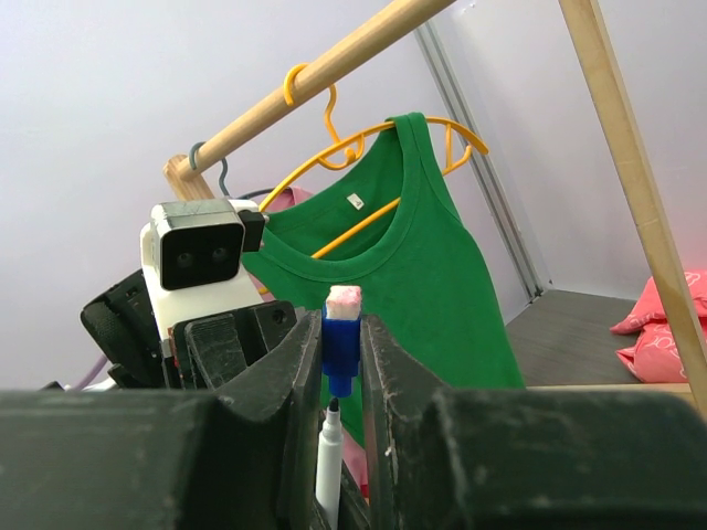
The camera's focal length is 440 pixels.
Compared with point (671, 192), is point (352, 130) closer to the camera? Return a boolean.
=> False
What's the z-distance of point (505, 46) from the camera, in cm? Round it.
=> About 75 cm.
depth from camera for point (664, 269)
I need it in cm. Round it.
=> About 34 cm.
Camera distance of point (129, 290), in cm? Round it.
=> About 28 cm.
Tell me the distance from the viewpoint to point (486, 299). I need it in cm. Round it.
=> About 56 cm.
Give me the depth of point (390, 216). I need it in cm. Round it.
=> About 50 cm.
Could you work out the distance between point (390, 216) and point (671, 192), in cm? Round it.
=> About 47 cm.
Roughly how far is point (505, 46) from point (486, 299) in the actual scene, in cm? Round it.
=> About 48 cm.
